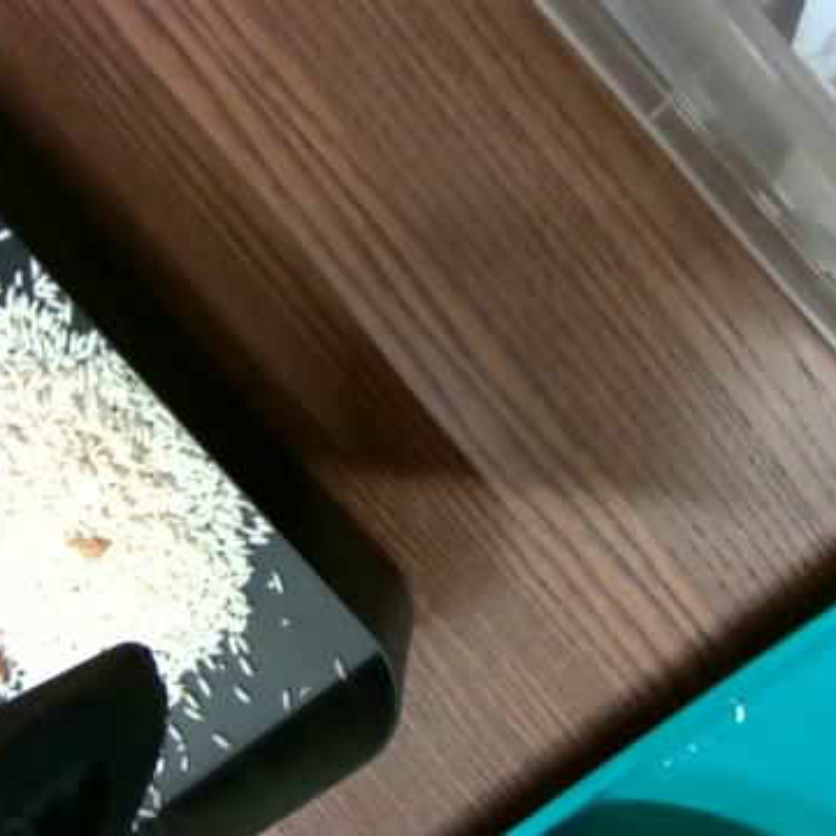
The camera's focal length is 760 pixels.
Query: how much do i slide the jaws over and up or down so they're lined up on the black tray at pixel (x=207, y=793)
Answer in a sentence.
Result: The offset is 10.4 cm left and 14.3 cm down.
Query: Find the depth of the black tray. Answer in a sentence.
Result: The black tray sits about 24.3 cm away.
